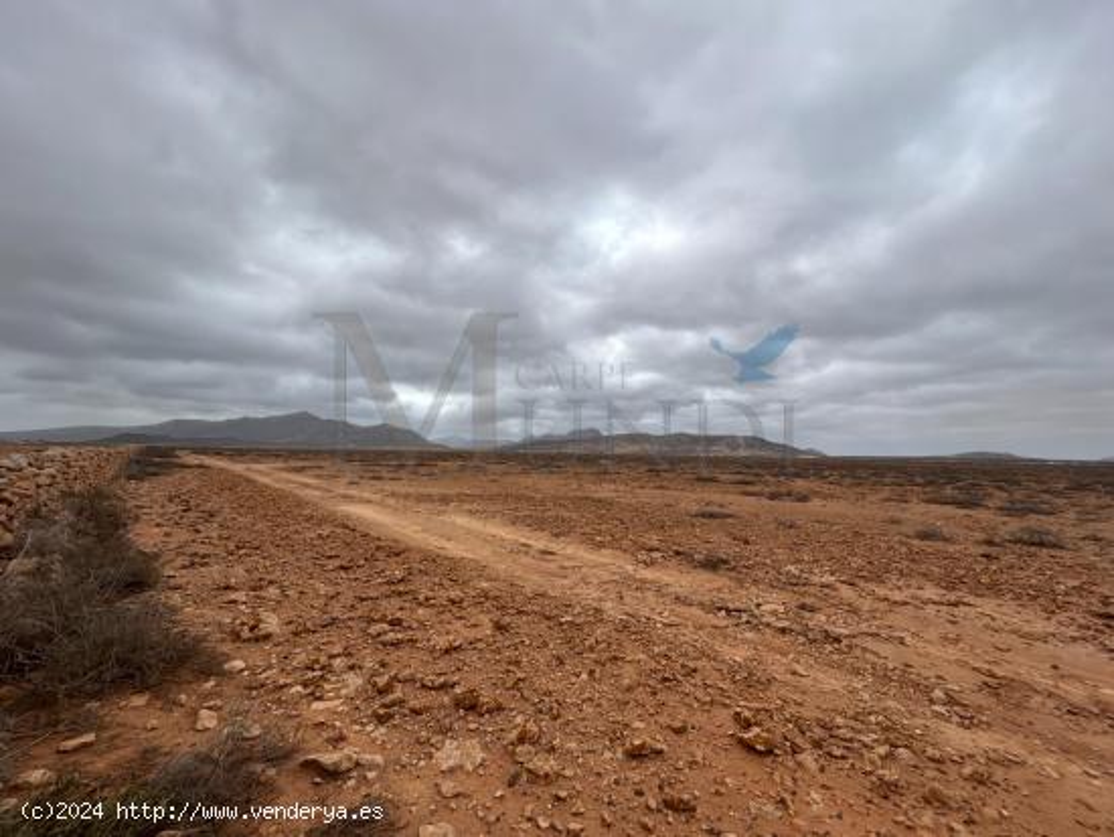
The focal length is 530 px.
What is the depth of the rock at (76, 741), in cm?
312.1
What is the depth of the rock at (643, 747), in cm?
336.7
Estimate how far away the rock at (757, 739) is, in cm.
346.9
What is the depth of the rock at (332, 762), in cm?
310.2
